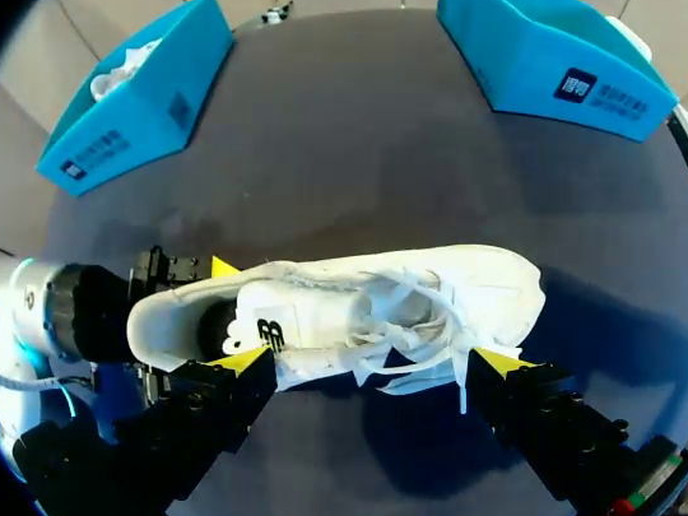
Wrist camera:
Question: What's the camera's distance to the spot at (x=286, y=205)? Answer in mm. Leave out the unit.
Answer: 258

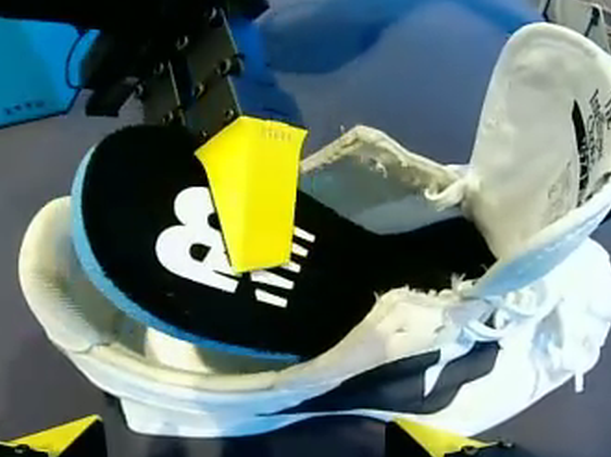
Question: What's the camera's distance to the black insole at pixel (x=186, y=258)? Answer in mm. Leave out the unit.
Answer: 93

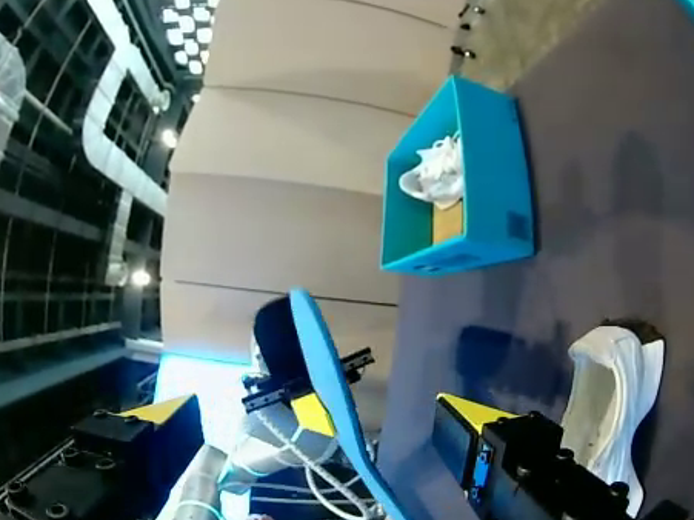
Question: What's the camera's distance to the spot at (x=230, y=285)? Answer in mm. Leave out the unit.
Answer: 1878

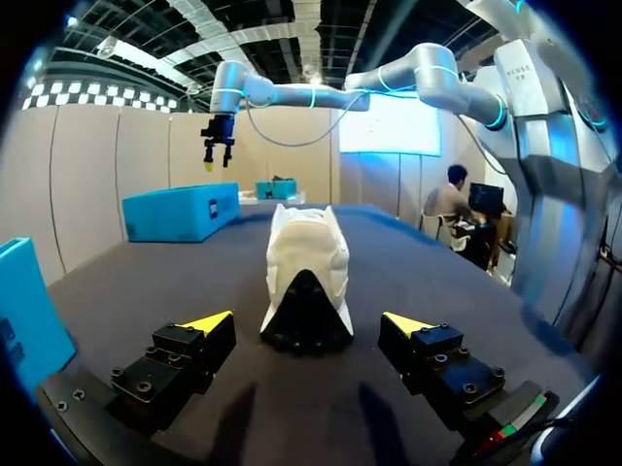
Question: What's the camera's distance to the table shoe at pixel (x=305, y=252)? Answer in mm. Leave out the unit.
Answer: 160

